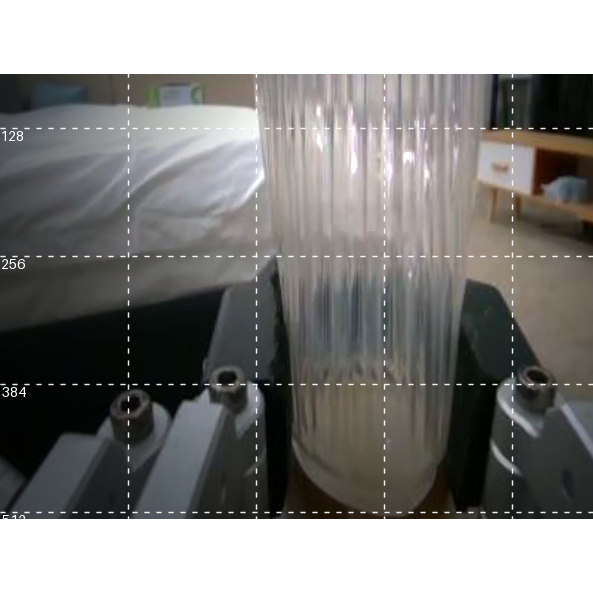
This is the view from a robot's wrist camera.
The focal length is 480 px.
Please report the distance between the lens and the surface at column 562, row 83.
~2.76 meters.

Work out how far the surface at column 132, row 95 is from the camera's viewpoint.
~3.83 meters.

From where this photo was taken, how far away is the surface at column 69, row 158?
~0.85 meters.

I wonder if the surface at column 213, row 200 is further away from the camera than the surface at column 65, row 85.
No.

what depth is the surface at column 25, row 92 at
~3.67 meters.

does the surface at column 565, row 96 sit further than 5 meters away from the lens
No.

